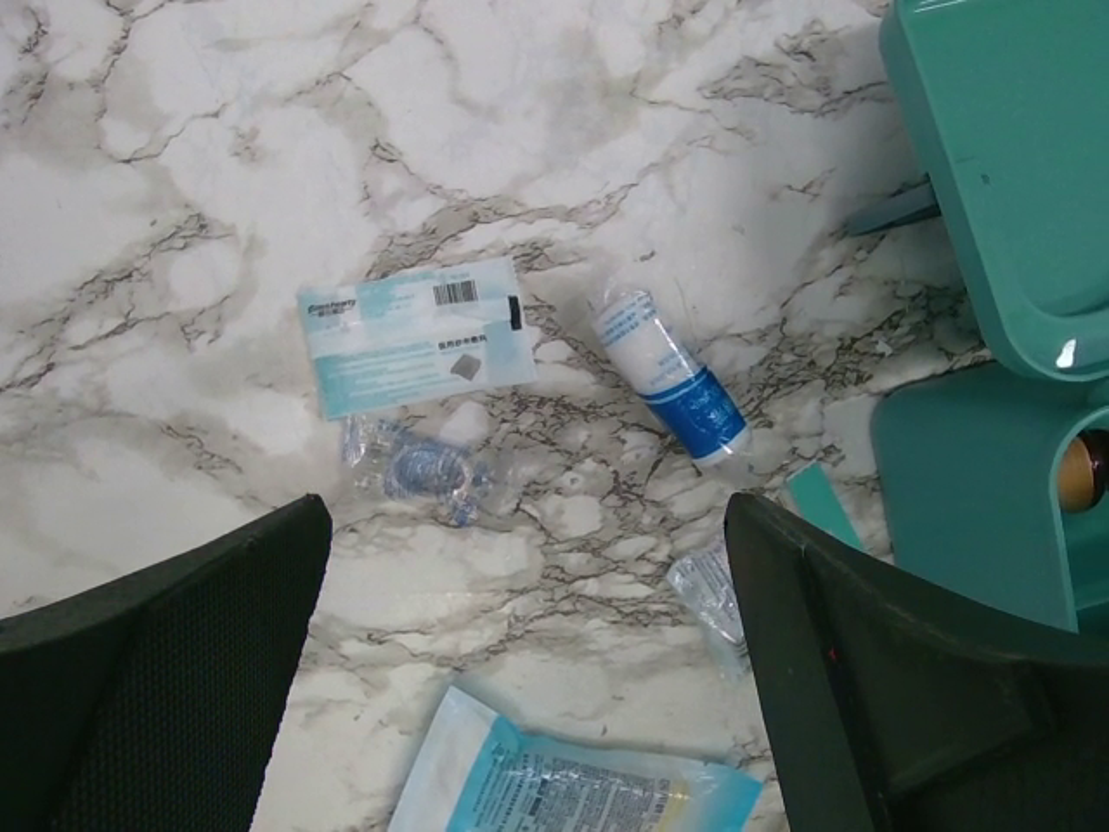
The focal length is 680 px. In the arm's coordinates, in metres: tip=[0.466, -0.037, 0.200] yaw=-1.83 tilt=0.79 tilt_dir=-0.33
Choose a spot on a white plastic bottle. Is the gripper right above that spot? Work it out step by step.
White plastic bottle: pixel (680, 389)
Spot straight below the gripper: (514, 429)
Gap right in the picture ≈ 0.071 m
Gap up in the picture ≈ 0.021 m
Picture right, in the arm's axes = (cos(yaw), sin(yaw)) = (cos(-1.83), sin(-1.83)) = (-0.256, -0.967)
Picture up, in the arm's axes = (-sin(yaw), cos(yaw)) = (0.967, -0.256)
Move = gap right * picture right + gap up * picture up = 0.071 * (-0.256, -0.967) + 0.021 * (0.967, -0.256) = (0.002, -0.074) m
New position = tip + move = (0.466, -0.037) + (0.002, -0.074) = (0.468, -0.111) m
Distance to move = sqrt(0.002^2 + (-0.074)^2) = 0.074 m
Lined up (within 0.02 m)? 0.074 >= 0.02, so no
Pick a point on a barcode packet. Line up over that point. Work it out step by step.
Barcode packet: pixel (413, 337)
Spot straight below the gripper: (514, 429)
Gap right in the picture ≈ -0.046 m
Gap up in the picture ≈ 0.045 m
Picture right, in the arm's axes = (cos(yaw), sin(yaw)) = (cos(-1.83), sin(-1.83)) = (-0.256, -0.967)
Picture up, in the arm's axes = (-sin(yaw), cos(yaw)) = (0.967, -0.256)
Move = gap right * picture right + gap up * picture up = -0.046 * (-0.256, -0.967) + 0.045 * (0.967, -0.256) = (0.055, 0.033) m
New position = tip + move = (0.466, -0.037) + (0.055, 0.033) = (0.521, -0.004) m
Distance to move = sqrt(0.055^2 + 0.033^2) = 0.064 m
Lined up before the move (within 0.02 m)? 0.064 >= 0.02, so no
